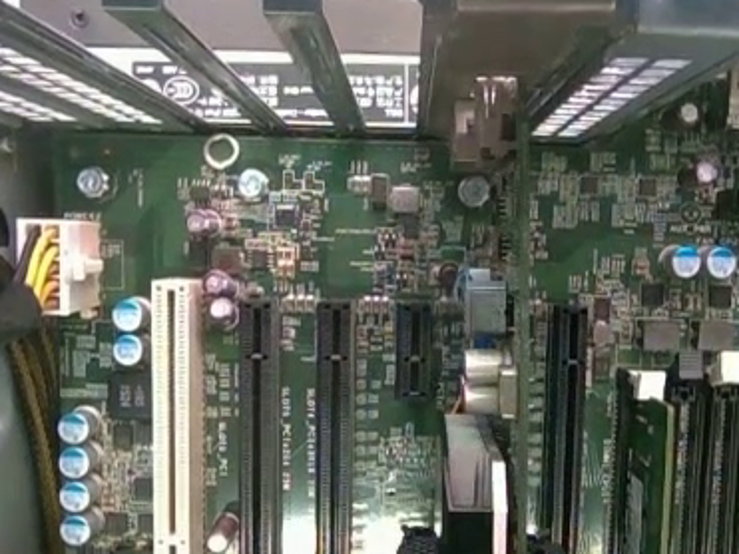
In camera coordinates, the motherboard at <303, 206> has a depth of 0.212 m.
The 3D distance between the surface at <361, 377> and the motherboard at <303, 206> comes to 0.048 m.
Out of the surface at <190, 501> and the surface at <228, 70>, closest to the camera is the surface at <228, 70>.
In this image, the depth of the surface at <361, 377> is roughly 0.212 m.
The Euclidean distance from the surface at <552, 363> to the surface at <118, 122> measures 0.126 m.
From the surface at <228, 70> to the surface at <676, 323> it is 0.134 m.
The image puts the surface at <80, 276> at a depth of 0.199 m.
